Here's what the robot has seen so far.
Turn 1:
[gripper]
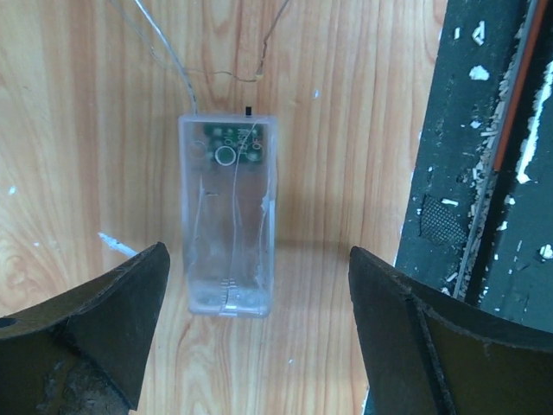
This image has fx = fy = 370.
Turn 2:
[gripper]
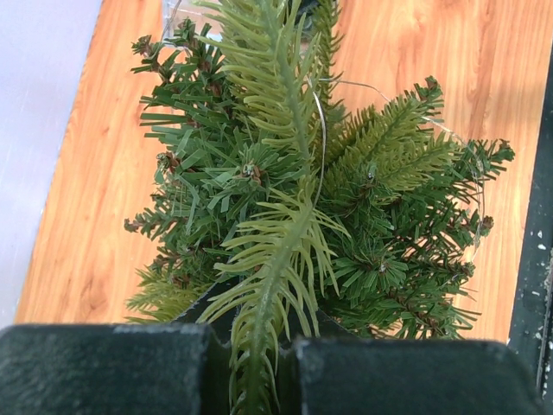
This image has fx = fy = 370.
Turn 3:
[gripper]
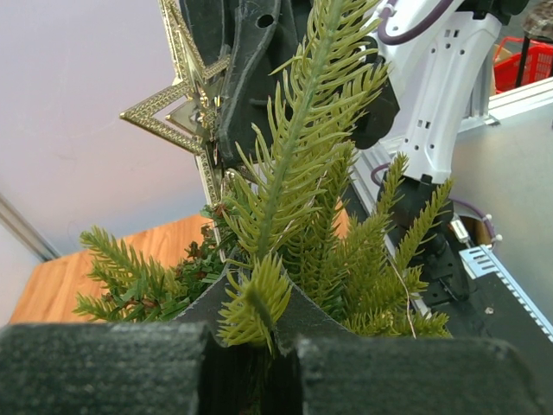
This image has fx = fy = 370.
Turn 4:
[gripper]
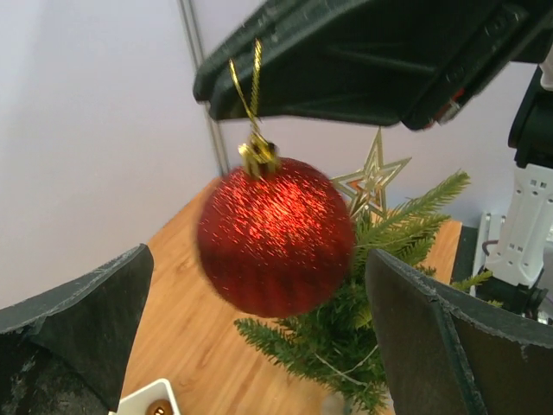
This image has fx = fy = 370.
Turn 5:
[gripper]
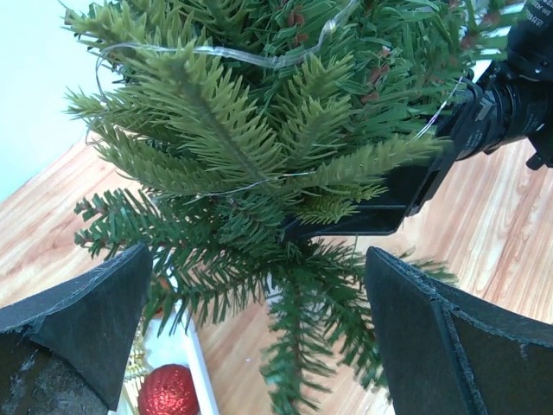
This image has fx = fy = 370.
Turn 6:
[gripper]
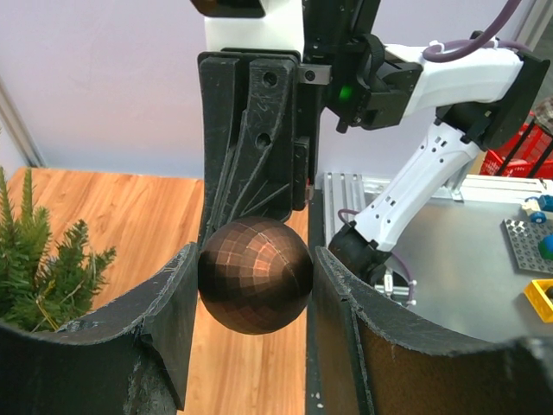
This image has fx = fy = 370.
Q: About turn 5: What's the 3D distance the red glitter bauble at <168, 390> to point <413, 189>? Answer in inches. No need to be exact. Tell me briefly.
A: Around 10 inches, point to point.
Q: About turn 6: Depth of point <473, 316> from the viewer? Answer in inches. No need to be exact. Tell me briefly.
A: It's 26 inches away.
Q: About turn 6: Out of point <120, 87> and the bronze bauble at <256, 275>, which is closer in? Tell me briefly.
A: The bronze bauble at <256, 275> is the nearer one.
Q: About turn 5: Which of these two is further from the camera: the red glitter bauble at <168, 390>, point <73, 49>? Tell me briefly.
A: The farther one is point <73, 49>.
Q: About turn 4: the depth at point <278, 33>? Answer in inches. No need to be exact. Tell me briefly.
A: The camera is 4 inches from point <278, 33>.
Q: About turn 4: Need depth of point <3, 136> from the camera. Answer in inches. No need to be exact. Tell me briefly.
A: About 24 inches from the camera.
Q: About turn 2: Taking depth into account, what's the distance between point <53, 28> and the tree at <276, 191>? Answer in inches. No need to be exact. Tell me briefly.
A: 26 inches
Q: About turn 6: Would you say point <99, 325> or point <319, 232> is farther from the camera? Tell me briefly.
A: Point <319, 232>, I'd say.
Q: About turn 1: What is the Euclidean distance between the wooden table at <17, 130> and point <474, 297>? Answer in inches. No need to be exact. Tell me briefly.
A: Close to 8 inches.
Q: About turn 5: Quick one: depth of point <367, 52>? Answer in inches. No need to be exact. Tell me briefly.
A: Roughly 5 inches from the viewpoint.
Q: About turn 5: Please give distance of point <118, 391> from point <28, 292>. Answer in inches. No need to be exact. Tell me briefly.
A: Somewhere around 17 inches.
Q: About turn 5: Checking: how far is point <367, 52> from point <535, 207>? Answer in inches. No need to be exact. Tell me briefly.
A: About 17 inches apart.
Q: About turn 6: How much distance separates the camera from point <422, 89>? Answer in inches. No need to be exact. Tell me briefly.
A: Depth: 15 inches.
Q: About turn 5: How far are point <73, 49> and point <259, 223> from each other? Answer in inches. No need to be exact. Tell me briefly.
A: They're about 22 inches apart.
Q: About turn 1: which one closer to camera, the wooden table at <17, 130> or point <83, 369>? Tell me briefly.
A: Point <83, 369> sits closer.
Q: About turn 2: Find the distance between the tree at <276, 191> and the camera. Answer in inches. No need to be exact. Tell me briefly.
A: The camera is 5 inches from the tree at <276, 191>.
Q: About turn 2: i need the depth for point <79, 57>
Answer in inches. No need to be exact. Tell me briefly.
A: The camera is 26 inches from point <79, 57>.
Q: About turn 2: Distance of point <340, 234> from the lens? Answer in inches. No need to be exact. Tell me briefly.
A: About 6 inches from the camera.
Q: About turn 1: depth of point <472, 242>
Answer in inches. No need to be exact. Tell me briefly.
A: Somewhere near 6 inches.
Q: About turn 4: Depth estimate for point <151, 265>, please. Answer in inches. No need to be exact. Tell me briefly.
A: I'd estimate 6 inches.
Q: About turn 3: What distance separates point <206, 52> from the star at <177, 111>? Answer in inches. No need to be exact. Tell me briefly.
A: The distance is about 3 inches.
